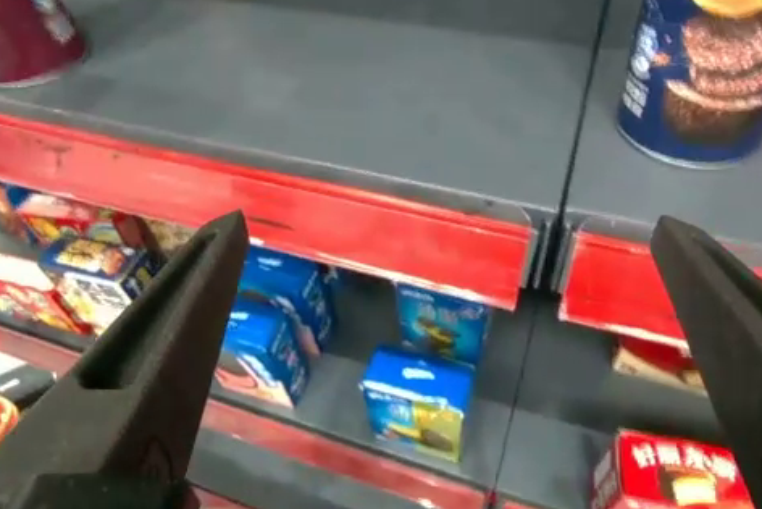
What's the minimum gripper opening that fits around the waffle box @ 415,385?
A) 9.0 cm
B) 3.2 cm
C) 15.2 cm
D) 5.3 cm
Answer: A)
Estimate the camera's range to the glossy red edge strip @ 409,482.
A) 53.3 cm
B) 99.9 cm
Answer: A)
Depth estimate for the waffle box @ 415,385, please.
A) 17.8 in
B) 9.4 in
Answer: A)
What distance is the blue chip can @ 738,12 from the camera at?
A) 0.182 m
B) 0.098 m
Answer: A)
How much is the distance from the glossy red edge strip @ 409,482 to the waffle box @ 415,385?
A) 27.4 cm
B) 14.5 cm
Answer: B)
